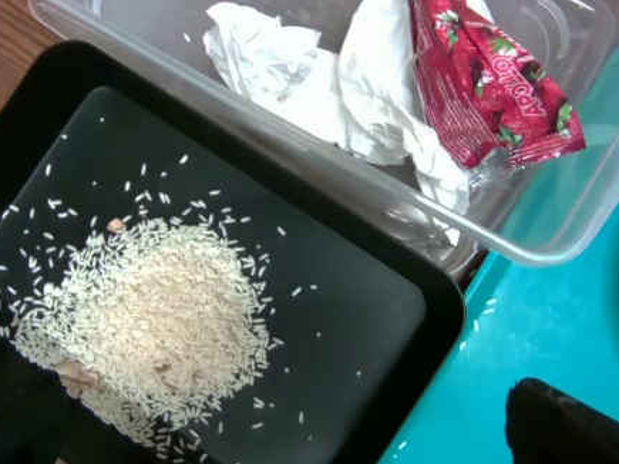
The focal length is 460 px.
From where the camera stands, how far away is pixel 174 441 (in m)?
0.26

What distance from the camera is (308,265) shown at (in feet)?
0.89

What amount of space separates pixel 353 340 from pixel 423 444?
0.222 ft

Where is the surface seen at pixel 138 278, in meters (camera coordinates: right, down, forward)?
(-0.102, 0.028, 0.272)

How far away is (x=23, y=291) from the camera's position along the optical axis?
27.6cm

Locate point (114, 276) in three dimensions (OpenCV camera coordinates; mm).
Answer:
(-118, 27, 273)

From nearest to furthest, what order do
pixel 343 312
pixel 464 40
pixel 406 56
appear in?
1. pixel 464 40
2. pixel 406 56
3. pixel 343 312

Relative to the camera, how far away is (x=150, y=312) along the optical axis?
27.0 cm

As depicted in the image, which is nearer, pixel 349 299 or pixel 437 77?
pixel 437 77

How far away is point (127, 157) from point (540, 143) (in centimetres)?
22.7

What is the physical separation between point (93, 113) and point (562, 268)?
296 mm

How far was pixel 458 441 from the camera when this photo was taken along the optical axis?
256 mm

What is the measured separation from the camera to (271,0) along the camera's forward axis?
0.948 ft

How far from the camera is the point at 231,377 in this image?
26.4 centimetres

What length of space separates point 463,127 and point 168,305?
0.19 meters

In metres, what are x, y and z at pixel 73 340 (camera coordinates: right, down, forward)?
(-0.142, 0.065, 0.271)

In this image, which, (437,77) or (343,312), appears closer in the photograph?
(437,77)

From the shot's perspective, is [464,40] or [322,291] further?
[322,291]

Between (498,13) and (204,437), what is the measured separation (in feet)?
1.00

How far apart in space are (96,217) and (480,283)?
0.748 feet

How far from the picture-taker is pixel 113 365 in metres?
0.27

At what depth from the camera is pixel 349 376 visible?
26.3 cm

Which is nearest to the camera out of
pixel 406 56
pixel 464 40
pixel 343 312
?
pixel 464 40
